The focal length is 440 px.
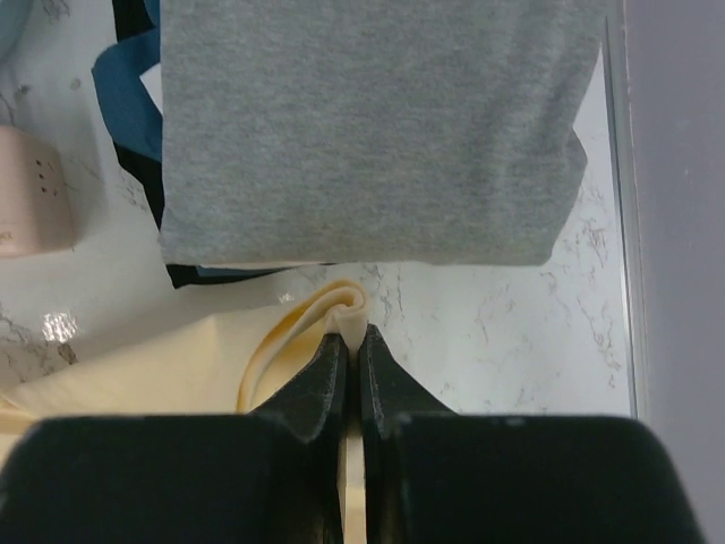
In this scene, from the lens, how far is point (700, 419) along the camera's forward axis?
408mm

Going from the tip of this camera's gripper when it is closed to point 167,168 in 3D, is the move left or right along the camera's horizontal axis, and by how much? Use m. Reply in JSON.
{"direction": "left", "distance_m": 0.083}

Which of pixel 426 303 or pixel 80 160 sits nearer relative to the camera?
pixel 80 160

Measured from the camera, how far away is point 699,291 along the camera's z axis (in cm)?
38.3

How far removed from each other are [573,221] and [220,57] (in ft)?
0.94

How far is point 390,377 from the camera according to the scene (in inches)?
3.87

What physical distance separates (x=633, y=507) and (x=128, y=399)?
0.27m

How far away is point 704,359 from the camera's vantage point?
39.2 cm

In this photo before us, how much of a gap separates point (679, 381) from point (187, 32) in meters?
0.49

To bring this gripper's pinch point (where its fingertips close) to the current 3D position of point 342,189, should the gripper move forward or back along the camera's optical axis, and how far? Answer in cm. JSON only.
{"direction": "forward", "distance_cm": 4.0}

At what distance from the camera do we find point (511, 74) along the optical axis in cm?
19.0

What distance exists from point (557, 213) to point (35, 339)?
0.28 m

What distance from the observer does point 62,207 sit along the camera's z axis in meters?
0.23

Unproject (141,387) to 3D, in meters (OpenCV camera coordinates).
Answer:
(-0.124, 0.064, 0.249)

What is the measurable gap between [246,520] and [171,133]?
7.52 inches

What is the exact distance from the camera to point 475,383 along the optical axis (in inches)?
13.24

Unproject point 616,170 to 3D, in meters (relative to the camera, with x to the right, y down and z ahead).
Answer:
(0.213, -0.085, 0.366)

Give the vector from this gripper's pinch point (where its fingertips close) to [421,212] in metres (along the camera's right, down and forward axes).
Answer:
(0.029, -0.047, 0.043)

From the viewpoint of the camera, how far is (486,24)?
7.46 inches

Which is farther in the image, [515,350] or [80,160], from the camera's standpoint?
[515,350]

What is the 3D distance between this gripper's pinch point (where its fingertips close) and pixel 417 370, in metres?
0.18

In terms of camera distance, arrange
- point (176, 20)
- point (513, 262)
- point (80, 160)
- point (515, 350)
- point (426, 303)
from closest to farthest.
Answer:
point (176, 20), point (513, 262), point (80, 160), point (426, 303), point (515, 350)

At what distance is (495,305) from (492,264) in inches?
4.97

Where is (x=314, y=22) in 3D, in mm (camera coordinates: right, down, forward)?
(-19, -104, 183)

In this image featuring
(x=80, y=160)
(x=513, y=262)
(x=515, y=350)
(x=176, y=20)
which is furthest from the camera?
(x=515, y=350)

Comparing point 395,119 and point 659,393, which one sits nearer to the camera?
point 395,119

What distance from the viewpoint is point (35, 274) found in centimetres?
24.4
